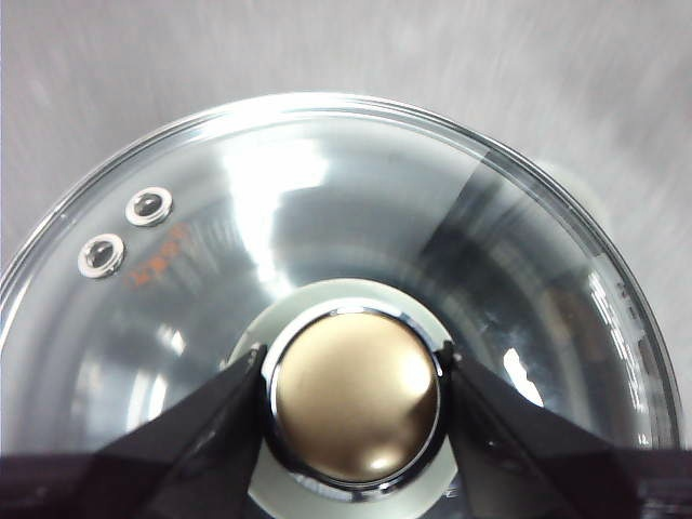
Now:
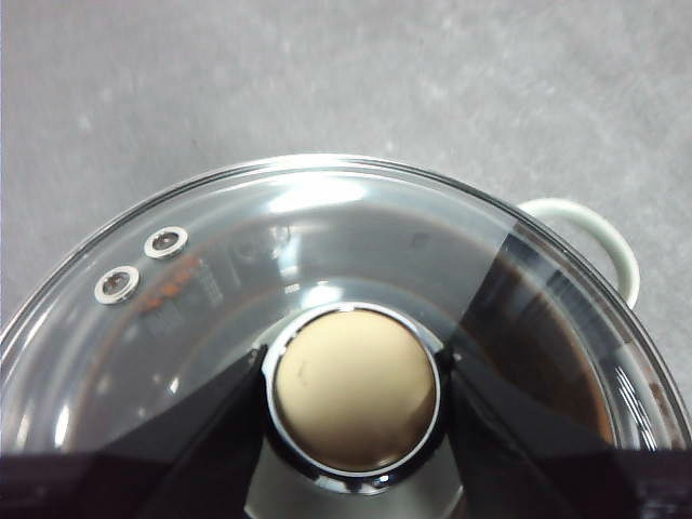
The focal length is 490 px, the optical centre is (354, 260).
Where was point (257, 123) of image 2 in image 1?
[222, 83]
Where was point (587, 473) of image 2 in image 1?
on the gripper
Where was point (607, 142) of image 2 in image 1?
[582, 90]
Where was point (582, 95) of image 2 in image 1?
[557, 40]
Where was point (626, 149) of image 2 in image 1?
[601, 98]
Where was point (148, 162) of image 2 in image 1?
[109, 130]
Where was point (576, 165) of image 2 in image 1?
[551, 117]
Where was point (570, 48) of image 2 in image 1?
out of view
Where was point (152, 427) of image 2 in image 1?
on the gripper
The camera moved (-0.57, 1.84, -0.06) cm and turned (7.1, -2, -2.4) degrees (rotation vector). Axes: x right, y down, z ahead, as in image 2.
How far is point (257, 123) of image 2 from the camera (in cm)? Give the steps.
In image 1: (222, 83)
Lens distortion: small
With the camera's turn undone = (222, 83) rotated by (-7.1, 2, 2.4) degrees = (251, 145)
Parallax in y = 145 - 123 = 22 px
Pixels from centre = 145 - 260 = -115 px
Depth = (focal length · move down - pixels from centre · move ahead) / parallax = (490 · 1.84 - (-115) · (-0.06)) / 22 = (901.6 - 6.9) / 22 = 894.7 / 22 = 40.7 cm
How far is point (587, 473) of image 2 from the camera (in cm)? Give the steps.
In image 1: it moves with the camera, so can't triangulate
Depth by eye ≈ 6.3 cm
